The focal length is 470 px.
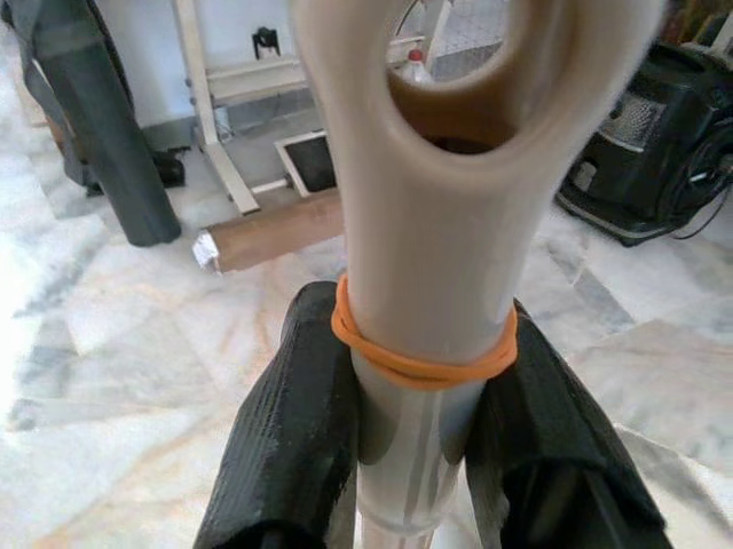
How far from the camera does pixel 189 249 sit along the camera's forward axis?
1105 mm

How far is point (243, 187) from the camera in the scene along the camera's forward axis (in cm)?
115.3

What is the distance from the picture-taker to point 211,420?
0.838 meters

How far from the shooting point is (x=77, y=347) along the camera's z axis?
3.036 feet

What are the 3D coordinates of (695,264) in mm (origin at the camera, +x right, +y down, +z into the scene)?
(793, -18, 1142)

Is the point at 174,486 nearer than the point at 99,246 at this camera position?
Yes

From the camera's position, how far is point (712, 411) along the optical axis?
0.886m

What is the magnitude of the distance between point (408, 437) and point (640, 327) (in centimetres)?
110.2

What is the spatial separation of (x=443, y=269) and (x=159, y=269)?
1.110m

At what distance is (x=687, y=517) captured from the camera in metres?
0.765

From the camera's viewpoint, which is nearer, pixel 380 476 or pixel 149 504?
pixel 380 476

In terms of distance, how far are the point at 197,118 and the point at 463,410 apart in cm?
131.7

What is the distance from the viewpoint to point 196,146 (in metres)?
1.378

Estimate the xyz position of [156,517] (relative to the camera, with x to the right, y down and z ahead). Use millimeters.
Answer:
(-338, 388, 737)

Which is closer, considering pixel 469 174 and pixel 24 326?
pixel 469 174

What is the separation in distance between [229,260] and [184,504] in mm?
494

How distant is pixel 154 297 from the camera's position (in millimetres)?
1008

